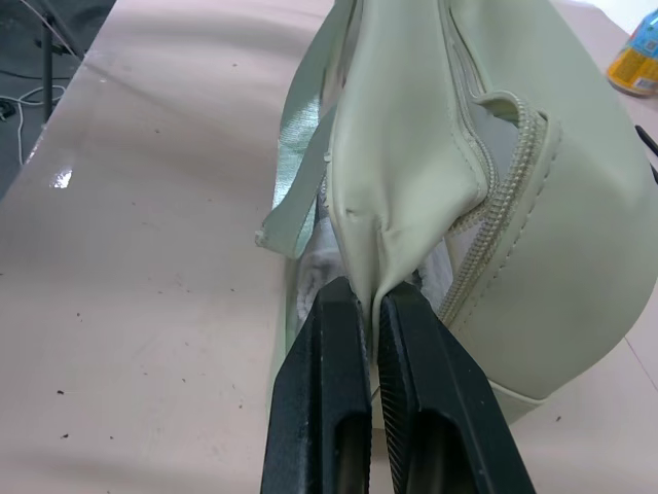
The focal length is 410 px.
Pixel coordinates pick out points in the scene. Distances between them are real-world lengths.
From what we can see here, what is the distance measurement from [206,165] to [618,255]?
0.242m

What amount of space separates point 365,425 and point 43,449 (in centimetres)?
16.2

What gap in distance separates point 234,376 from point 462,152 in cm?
14.6

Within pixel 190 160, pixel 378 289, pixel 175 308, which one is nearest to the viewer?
pixel 378 289

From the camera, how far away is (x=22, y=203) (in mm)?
230

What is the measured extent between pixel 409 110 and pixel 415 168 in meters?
0.017

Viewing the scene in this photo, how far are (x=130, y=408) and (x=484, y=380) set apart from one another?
0.528 ft

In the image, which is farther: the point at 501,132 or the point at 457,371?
the point at 501,132

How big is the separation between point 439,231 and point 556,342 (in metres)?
0.051

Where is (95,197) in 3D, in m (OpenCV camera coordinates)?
(-0.139, -0.031, 0.242)

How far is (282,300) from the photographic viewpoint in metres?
0.220

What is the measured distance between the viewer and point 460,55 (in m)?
0.117

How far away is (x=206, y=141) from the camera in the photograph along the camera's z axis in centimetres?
29.1

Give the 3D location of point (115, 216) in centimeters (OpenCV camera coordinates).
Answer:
(-12.2, -1.8, 23.5)

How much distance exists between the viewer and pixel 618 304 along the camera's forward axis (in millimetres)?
101

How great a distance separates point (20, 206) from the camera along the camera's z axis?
8.98 inches

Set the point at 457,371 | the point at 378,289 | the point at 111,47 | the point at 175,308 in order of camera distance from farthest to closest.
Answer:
the point at 111,47 > the point at 175,308 > the point at 378,289 > the point at 457,371

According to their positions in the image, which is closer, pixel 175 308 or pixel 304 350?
pixel 304 350

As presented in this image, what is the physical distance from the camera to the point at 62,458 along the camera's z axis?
0.158 meters

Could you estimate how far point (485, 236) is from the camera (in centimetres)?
9.0

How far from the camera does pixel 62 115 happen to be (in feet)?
0.923

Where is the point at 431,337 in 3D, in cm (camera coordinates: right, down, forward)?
(1.9, 1.6, 7.1)

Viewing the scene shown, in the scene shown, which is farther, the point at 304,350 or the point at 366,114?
the point at 366,114
